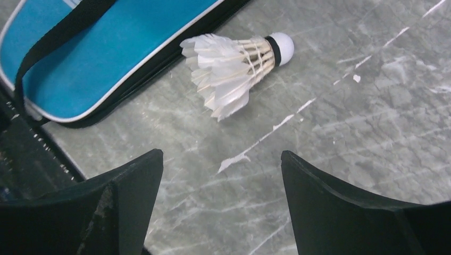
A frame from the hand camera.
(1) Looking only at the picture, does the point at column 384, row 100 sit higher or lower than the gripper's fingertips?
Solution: In the picture, the point at column 384, row 100 appears higher than the gripper's fingertips.
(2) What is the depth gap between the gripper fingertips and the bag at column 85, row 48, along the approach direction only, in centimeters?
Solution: 9.4 centimeters along the approach axis.
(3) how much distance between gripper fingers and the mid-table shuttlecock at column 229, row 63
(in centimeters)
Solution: My estimate: 6.3 centimeters.
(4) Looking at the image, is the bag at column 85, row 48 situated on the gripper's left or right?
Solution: For the bag at column 85, row 48, it's left.
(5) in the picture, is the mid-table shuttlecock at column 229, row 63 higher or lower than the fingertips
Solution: In the picture, the mid-table shuttlecock at column 229, row 63 appears higher than the fingertips.
